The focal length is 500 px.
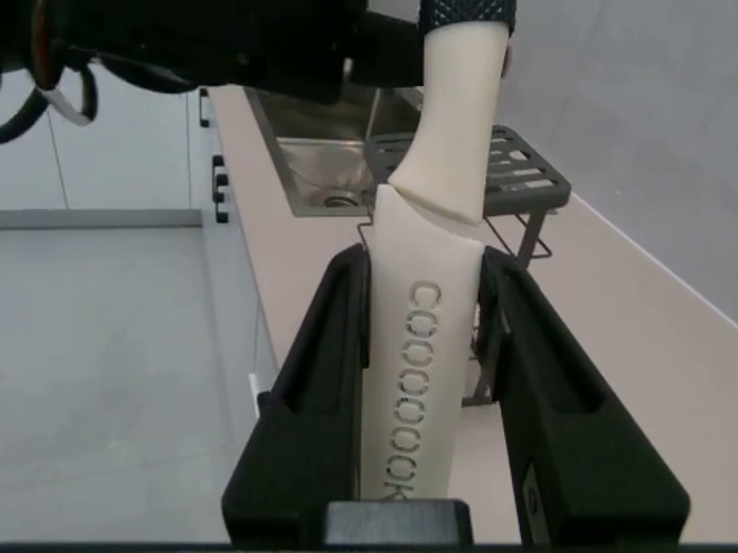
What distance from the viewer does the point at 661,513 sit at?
0.063 m

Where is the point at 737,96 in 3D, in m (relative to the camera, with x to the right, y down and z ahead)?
(0.498, -0.245, 0.658)

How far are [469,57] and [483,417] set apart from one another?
368 millimetres

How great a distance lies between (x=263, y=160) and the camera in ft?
2.354

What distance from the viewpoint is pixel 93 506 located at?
1.018 meters

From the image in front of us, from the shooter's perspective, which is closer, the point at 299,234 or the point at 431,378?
the point at 431,378

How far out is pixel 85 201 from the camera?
1.551 meters

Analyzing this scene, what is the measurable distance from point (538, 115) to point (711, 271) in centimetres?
49.2

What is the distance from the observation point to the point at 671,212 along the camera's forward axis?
762 millimetres

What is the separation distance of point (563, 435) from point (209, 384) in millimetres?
1273

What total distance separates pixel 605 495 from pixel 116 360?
140.9 cm

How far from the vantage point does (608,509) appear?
63 millimetres

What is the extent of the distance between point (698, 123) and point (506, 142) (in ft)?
1.762

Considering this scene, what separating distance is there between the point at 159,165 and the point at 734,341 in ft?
4.874

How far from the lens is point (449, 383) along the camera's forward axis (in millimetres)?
119

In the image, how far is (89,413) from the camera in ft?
3.857

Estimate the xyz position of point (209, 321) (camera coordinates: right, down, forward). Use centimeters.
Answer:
(-44.0, 12.6, 142.2)

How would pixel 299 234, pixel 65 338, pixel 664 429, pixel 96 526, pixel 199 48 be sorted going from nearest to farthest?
pixel 199 48 < pixel 664 429 < pixel 299 234 < pixel 96 526 < pixel 65 338

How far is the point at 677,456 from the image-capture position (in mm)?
412

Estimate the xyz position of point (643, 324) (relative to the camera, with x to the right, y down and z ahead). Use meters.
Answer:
(0.303, 0.053, 0.544)

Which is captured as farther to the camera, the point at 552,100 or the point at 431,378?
the point at 552,100

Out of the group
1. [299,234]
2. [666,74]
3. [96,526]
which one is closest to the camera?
[299,234]

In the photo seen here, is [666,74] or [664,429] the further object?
[666,74]
